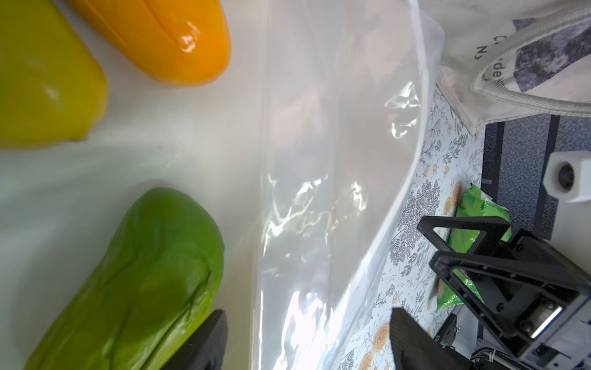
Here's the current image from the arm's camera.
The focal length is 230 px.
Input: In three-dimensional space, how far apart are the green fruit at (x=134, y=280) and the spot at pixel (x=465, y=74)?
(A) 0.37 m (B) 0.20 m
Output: (A)
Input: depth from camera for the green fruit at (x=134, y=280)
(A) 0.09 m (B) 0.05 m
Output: (A)
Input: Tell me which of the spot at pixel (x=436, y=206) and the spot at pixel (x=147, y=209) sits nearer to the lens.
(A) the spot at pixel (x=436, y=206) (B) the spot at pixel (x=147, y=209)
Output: (B)
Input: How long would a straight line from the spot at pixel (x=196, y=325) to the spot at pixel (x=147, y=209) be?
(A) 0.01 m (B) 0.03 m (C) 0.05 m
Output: (C)
